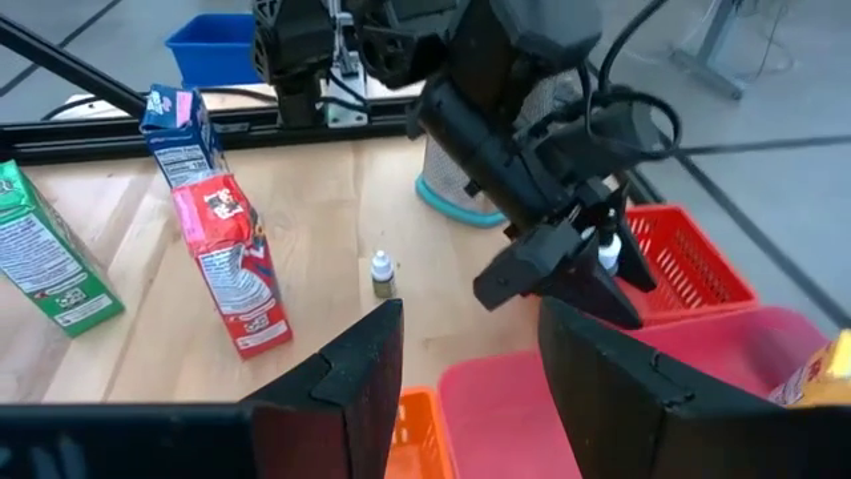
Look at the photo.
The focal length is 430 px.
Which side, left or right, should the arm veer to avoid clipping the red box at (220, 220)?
right
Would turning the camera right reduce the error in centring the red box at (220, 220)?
no
